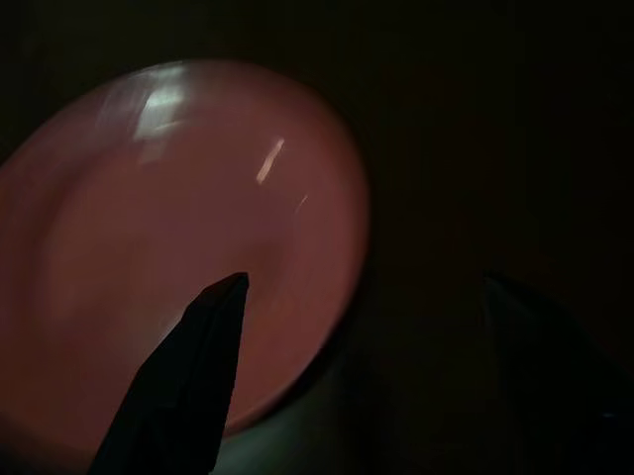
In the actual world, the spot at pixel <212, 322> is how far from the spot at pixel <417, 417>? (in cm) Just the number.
10.2

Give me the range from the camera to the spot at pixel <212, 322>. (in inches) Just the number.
3.2

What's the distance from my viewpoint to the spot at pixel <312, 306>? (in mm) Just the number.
166

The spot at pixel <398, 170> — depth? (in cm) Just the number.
19.8

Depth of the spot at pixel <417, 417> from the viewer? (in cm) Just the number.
14.8

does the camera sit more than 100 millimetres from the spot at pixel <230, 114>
yes

